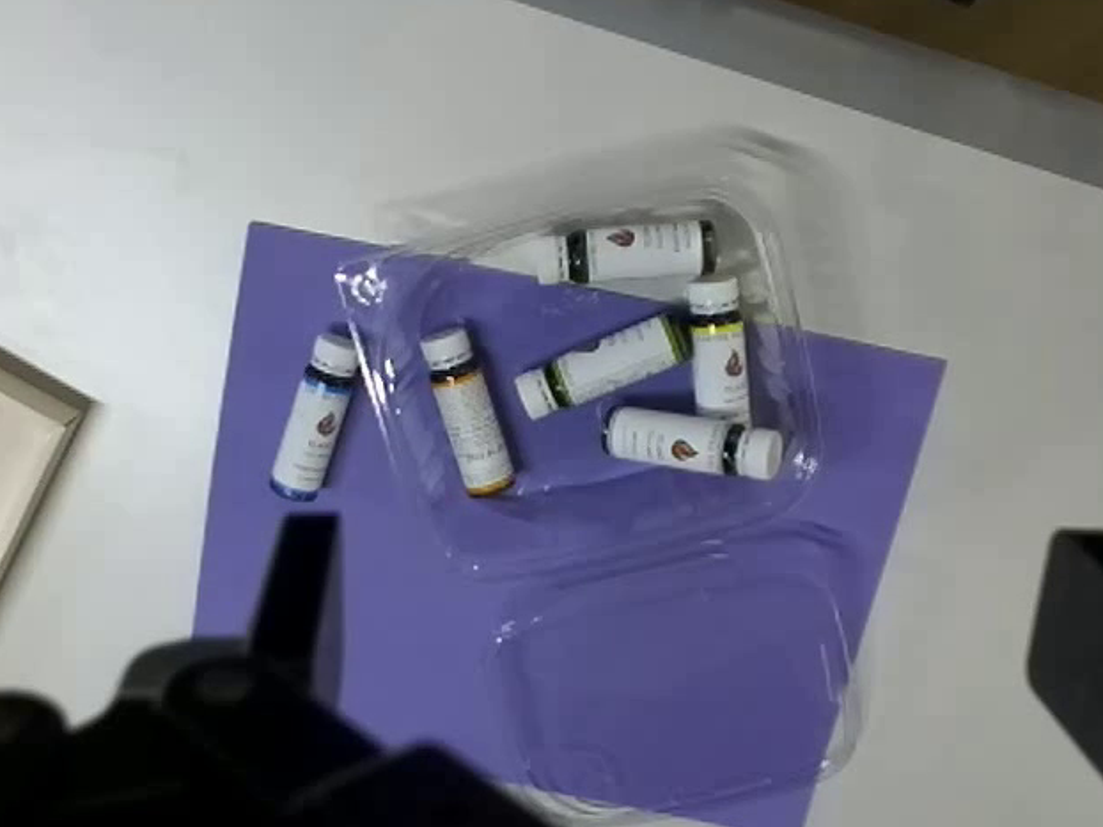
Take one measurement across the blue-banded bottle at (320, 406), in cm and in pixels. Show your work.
True size ≈ 8.1 cm
Edge pixels: (293, 495), (343, 333)
Apparent size = √((343 − 293)² + (495 − 333)²) = 170 px
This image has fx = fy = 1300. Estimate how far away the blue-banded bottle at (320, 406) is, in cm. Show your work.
Distance = focal length × true size ÷ apparent size = 1300 × 8.1 ÷ 170 = 61.9 cm
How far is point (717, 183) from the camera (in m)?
0.58
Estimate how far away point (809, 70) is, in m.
0.57
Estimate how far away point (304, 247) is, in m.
0.60
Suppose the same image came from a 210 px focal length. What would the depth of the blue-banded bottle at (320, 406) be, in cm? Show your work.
Distance = focal length × true size ÷ apparent size = 210 × 8.1 ÷ 170 = 10.0 cm
